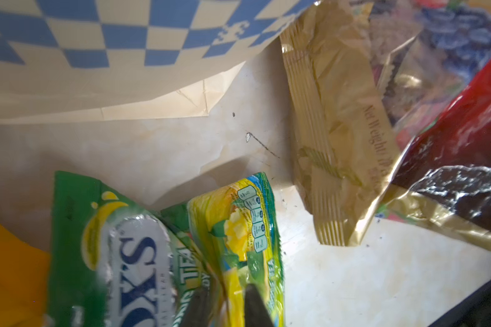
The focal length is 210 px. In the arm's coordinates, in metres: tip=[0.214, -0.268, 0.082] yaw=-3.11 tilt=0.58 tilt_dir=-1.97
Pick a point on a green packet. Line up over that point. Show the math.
Green packet: pixel (133, 259)
Going straight down, the gripper lands at: (214, 282)
Error right in the image ≈ -0.040 m
Error up in the image ≈ 0.015 m
Image right, in the arm's axes = (cos(yaw), sin(yaw)) = (cos(-3.11), sin(-3.11)) = (-1.000, -0.032)
Image up, in the arm's axes = (-sin(yaw), cos(yaw)) = (0.032, -1.000)
Move = error right · image right + error up · image up = -0.040 · (-1.000, -0.032) + 0.015 · (0.032, -1.000) = (0.040, -0.014) m
Goal = tip + move = (0.214, -0.268) + (0.040, -0.014) = (0.254, -0.282) m
Length of the move = √(0.040² + (-0.014)²) = 0.042 m
Lined up before the move (within 0.02 m)? 0.042 ≥ 0.02, so no
